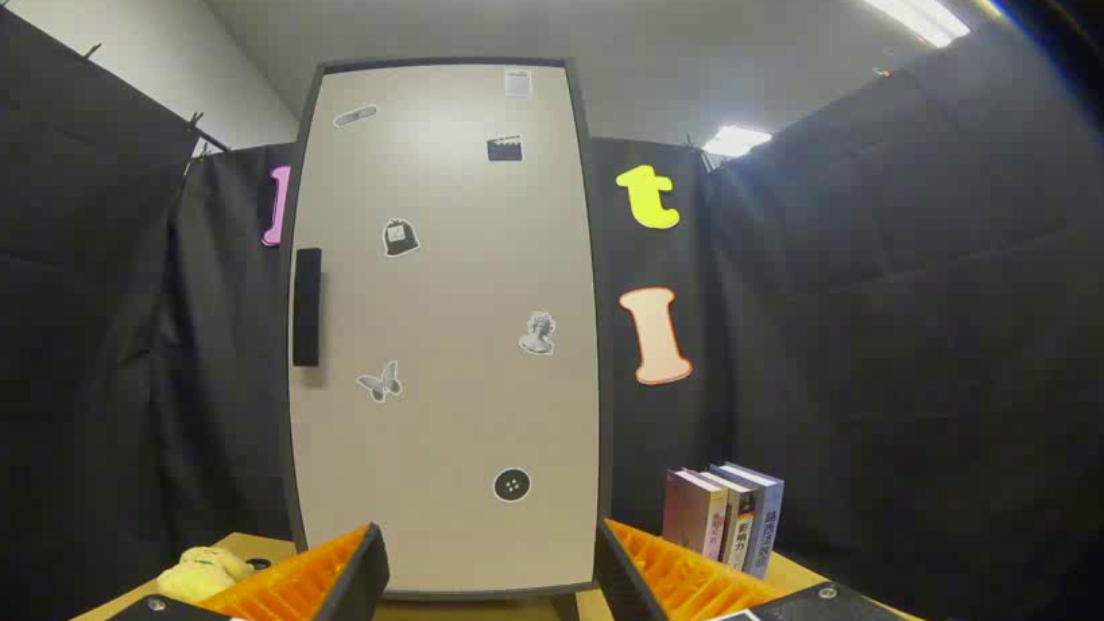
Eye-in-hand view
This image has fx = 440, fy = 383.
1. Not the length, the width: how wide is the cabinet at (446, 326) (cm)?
That'd be about 33.8 cm.
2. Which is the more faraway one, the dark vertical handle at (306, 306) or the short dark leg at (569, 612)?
The short dark leg, I'd say.
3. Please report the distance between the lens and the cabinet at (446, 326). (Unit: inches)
18.6 in from the camera.
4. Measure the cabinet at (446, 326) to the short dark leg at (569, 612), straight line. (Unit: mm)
It's about 521 mm.
